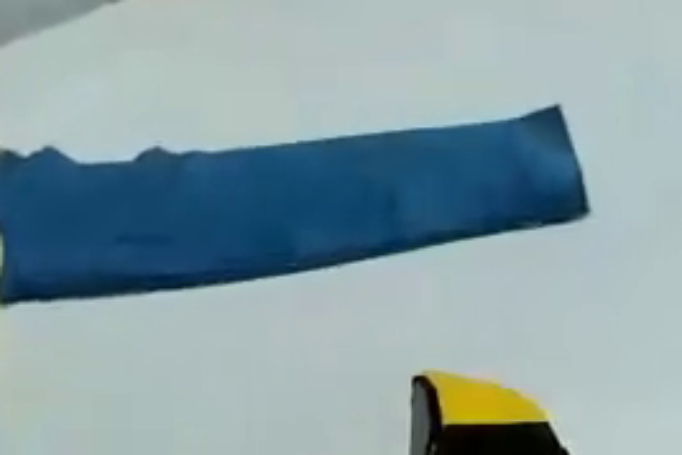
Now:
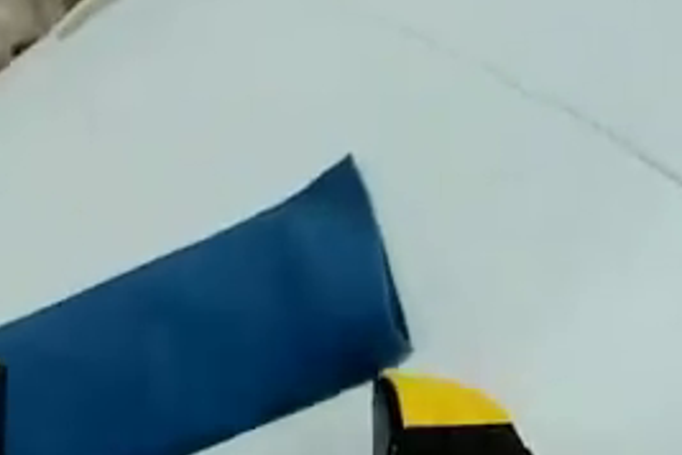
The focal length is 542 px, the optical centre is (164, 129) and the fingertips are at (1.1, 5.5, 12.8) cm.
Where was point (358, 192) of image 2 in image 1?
[562, 130]
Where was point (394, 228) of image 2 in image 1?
[584, 155]
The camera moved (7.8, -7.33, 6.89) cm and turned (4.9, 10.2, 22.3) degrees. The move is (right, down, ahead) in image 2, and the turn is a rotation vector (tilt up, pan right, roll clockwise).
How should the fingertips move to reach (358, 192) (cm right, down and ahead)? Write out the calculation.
Same point in image 1: (562, 130)
Lens distortion: too large to triangulate
Depth ≈ 19.0 cm
Right of the camera ≈ 7.2 cm
Down from the camera ≈ 2.3 cm
Offset = (right, down, depth) - fingertips = (7.2, 2.3, 19.0) - (1.1, 5.5, 12.8) = (6.1, -3.2, 6.2) cm
Between the fingers? no
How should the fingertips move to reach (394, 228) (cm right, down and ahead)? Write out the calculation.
Same point in image 1: (584, 155)
Lens distortion: too large to triangulate
Depth ≈ 16.9 cm
Right of the camera ≈ 7.7 cm
Down from the camera ≈ 3.4 cm
Offset = (right, down, depth) - fingertips = (7.7, 3.4, 16.9) - (1.1, 5.5, 12.8) = (6.6, -2.1, 4.1) cm
Between the fingers? no
